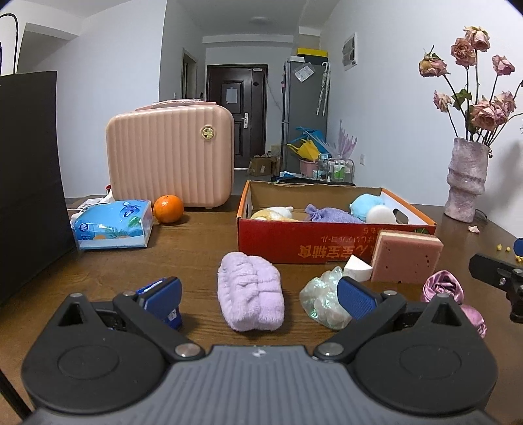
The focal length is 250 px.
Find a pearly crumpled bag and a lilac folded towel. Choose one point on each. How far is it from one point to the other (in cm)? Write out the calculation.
Pearly crumpled bag: pixel (322, 300), depth ≈ 22.9 cm
Lilac folded towel: pixel (249, 290), depth ≈ 23.6 cm
Offset across the image ≈ 7.3 cm
Depth offset = 23.6 - 22.9 = 0.7 cm
Total distance = √(offset across the image² + depth offset²) = √(7.3² + 0.7²) = 7.3 cm
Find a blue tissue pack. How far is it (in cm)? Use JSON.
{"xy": [112, 225], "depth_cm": 35.5}
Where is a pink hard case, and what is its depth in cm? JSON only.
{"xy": [170, 160], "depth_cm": 50.0}
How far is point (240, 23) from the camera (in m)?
3.078
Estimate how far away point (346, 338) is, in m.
0.065
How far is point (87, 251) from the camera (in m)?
0.356
